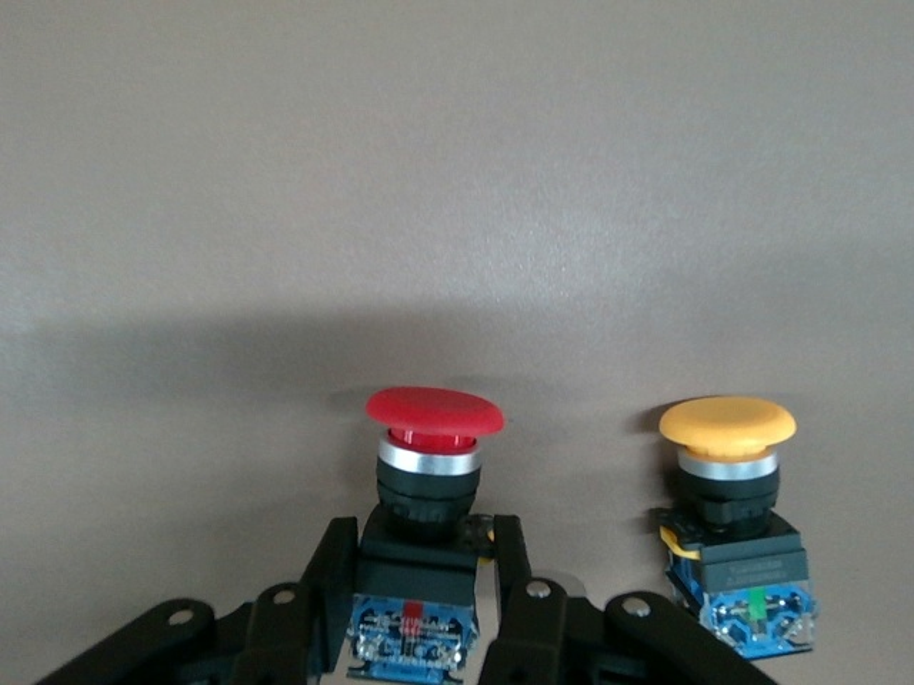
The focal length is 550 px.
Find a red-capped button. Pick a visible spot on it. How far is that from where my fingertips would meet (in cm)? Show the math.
Where the fingertips would meet: at (423, 545), depth ≈ 16.4 cm
Red-capped button: at (433, 420), depth ≈ 15.1 cm
Forward = object depth − fingertip depth = 15.1 − 16.4 = -1.3 cm
Right of the fingertips ≈ 0.3 cm
Down from the fingertips ≈ -3.9 cm
Total distance = √(forward² + right² + down²) = √((-1.3)² + 0.3² + (-3.9)²) = 4.1 cm
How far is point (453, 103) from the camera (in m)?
0.178
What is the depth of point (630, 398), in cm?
18.8
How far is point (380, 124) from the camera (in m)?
0.178
